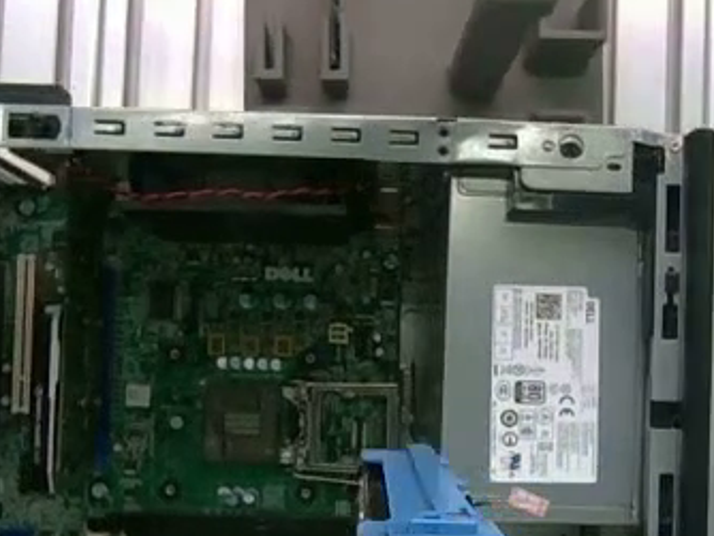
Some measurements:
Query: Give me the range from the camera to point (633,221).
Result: Around 13.2 inches.
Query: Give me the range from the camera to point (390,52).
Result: Around 19.7 inches.
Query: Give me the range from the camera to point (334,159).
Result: Around 12.8 inches.
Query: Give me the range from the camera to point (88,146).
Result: Around 12.7 inches.
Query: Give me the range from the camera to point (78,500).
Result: Around 18.1 inches.
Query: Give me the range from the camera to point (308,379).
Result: Around 18.4 inches.
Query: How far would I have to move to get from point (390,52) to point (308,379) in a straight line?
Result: Around 7.6 inches.
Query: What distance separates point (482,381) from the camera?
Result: Around 13.0 inches.
